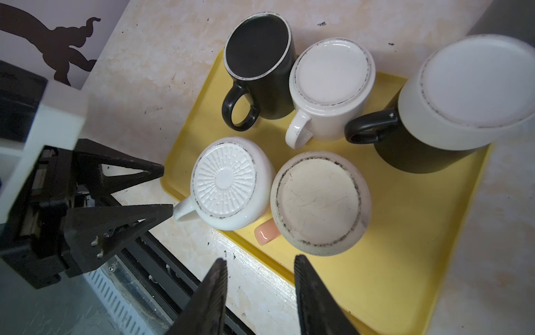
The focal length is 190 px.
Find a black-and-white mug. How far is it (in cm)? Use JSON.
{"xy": [469, 95], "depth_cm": 12.7}
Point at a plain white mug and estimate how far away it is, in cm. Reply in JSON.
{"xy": [333, 71], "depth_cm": 18.6}
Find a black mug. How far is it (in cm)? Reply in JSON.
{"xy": [259, 51], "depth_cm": 20.3}
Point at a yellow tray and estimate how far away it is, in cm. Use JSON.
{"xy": [381, 279], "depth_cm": 20.1}
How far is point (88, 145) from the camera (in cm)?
18.6
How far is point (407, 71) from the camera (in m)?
0.24
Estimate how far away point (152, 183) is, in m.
0.34
